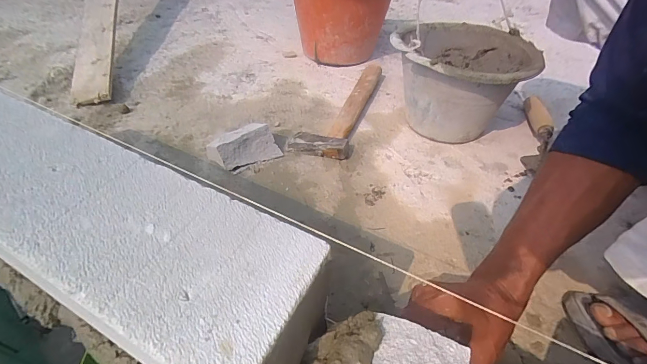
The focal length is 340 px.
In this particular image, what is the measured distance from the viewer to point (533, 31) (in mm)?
1070

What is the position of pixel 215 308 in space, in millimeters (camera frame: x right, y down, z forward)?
(-57, 67, 182)

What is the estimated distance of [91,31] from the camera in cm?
81.6

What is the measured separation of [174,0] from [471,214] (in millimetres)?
1271

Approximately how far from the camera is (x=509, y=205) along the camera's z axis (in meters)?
0.550

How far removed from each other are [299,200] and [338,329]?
332 millimetres

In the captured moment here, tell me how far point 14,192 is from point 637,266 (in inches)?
17.66

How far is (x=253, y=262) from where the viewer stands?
0.201 m

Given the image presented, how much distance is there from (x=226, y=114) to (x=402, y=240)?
0.458 meters

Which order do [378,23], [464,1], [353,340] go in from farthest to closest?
[464,1]
[378,23]
[353,340]

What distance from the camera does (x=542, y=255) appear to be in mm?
325

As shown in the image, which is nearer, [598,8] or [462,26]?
[598,8]

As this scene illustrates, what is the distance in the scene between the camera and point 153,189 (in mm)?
239

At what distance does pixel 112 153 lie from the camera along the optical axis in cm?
26.4

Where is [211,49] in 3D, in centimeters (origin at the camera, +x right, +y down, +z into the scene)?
(-31.3, -37.3, 94.4)

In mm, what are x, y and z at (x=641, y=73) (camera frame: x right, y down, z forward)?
(261, -89, 280)

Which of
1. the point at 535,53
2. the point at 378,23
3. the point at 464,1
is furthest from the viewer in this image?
the point at 464,1

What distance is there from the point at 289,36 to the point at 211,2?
1.349ft

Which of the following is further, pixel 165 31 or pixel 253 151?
pixel 165 31

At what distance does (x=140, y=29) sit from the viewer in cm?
103.7

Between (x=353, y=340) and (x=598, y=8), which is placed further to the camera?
(x=598, y=8)

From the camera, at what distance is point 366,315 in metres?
0.233

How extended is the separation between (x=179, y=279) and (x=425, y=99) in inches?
20.91
